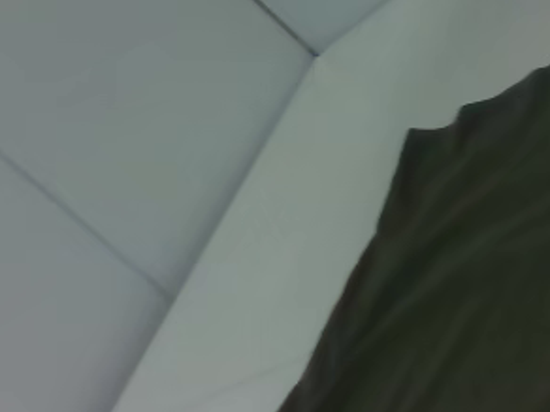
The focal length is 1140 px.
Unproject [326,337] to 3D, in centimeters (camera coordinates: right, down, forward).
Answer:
(3.4, 8.7, 77.2)

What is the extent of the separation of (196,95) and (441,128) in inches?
19.15

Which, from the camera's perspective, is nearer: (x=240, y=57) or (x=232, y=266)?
(x=232, y=266)

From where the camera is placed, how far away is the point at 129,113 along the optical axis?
4.065ft

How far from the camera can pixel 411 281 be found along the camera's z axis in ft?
2.404

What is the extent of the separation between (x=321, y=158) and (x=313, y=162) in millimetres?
15

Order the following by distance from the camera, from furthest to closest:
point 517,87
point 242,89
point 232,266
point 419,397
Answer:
point 242,89
point 232,266
point 517,87
point 419,397

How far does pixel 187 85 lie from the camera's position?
4.262 ft

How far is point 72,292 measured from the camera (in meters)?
1.131

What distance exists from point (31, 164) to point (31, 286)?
0.128 meters

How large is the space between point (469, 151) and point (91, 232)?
490 millimetres

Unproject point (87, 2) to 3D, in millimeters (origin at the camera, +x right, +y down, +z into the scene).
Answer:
(-209, -227, 1252)

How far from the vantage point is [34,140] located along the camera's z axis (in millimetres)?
1159

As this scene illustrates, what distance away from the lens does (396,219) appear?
32.48 inches

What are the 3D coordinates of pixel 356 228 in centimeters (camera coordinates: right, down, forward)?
(6.3, 1.7, 88.8)

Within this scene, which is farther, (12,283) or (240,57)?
(240,57)

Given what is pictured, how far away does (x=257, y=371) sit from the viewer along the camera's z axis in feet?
2.797

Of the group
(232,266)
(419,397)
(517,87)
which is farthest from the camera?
(232,266)

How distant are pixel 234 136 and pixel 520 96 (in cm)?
55.9

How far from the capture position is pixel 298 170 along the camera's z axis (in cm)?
113.9

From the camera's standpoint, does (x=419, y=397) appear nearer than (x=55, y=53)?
Yes

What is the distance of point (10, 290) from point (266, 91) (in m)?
0.429

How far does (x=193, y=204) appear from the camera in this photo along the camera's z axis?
1250 mm
